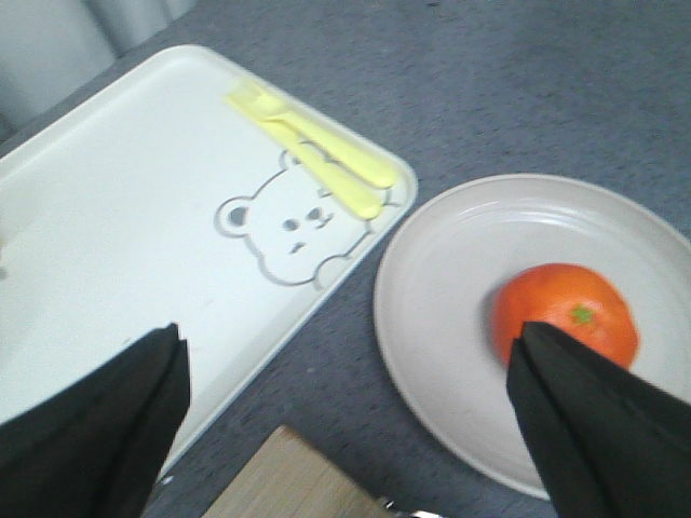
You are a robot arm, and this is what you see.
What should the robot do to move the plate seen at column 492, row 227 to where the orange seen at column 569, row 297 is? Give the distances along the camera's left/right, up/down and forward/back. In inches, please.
right: 0.8 in / down: 1.5 in / back: 2.8 in
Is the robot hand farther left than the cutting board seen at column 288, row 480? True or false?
false
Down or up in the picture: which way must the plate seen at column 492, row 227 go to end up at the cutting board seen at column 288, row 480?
down
